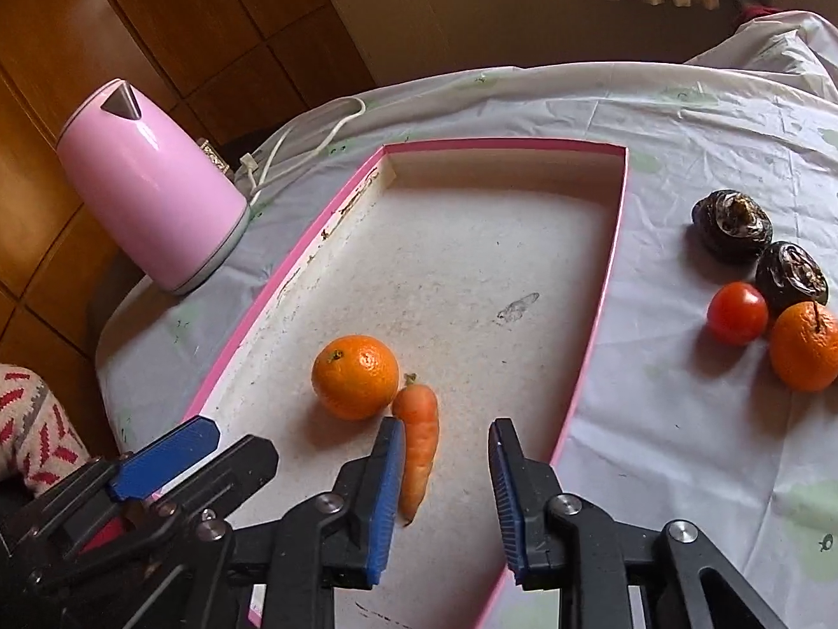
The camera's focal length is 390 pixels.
Input: Could a parallel gripper set to 7 cm close around the small orange at x=357, y=368? Reply YES or NO.
Output: YES.
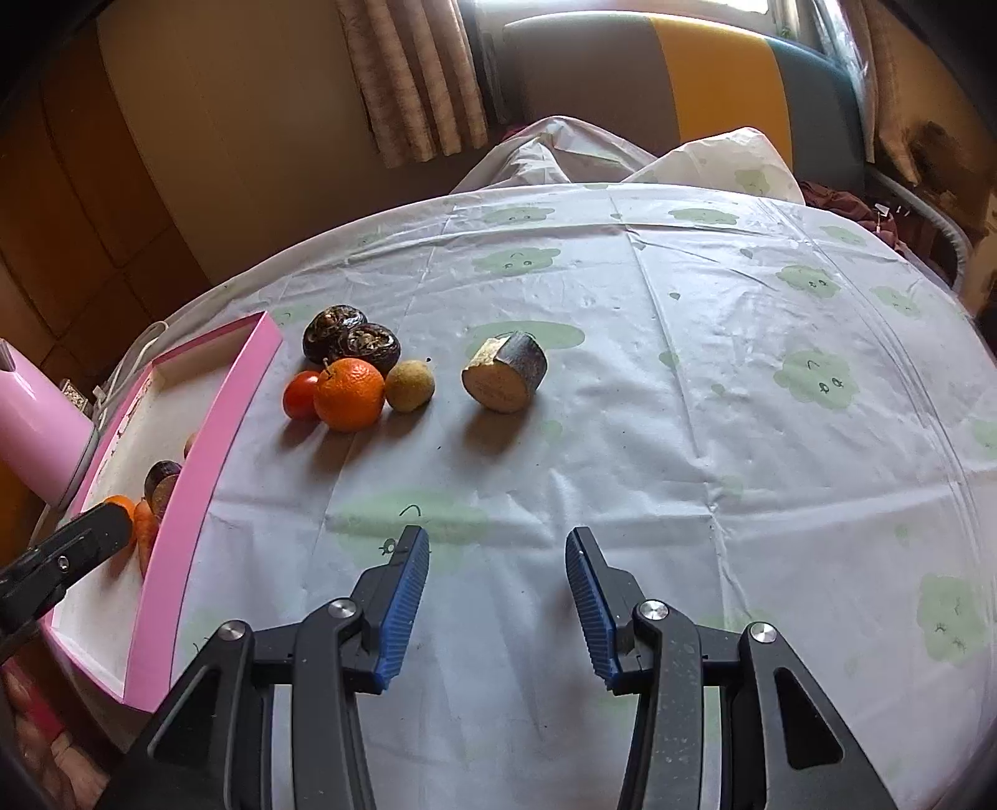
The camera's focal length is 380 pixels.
Input: Could a parallel gripper set to 5.3 cm close around the small tan round fruit at x=410, y=384? Reply YES or NO.
Output: YES.
